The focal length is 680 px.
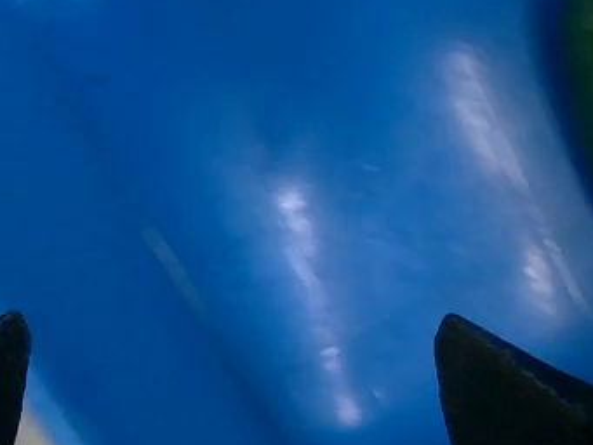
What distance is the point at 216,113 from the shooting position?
1.138 feet

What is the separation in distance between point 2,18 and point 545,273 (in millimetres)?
290

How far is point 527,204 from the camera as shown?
342 mm

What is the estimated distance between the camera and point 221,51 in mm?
341

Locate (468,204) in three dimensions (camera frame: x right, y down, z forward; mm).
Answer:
(83, -8, 344)

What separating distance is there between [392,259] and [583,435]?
26.2 centimetres

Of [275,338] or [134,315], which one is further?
[275,338]

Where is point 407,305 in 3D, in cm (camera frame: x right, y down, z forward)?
(5.7, 4.3, 35.7)

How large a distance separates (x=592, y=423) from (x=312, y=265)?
0.889 feet

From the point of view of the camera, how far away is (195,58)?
34.3cm

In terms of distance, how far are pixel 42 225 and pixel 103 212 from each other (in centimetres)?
4.4

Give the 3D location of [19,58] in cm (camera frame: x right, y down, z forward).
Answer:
(-13.1, -7.8, 31.9)

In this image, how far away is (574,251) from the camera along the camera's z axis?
344mm

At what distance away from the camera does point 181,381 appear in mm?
318

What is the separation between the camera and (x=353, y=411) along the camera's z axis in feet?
1.215

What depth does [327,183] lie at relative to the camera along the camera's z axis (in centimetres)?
34.9

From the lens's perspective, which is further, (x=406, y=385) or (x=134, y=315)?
(x=406, y=385)

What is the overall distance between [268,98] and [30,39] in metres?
0.121

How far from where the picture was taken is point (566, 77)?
0.329 meters

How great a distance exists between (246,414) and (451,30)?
8.42 inches
